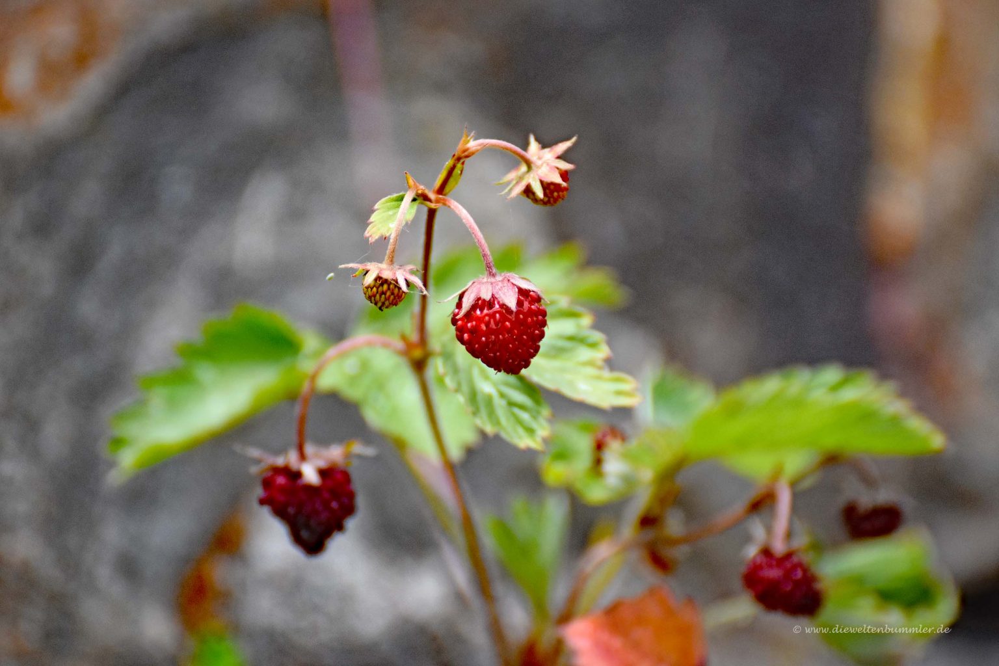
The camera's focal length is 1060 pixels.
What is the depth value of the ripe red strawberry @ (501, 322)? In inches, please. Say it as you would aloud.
Five inches
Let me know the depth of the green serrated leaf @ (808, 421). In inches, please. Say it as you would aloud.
Six inches
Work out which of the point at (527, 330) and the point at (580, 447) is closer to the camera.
The point at (527, 330)
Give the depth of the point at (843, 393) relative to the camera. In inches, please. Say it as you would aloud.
Six inches
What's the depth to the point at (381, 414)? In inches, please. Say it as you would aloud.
Six inches
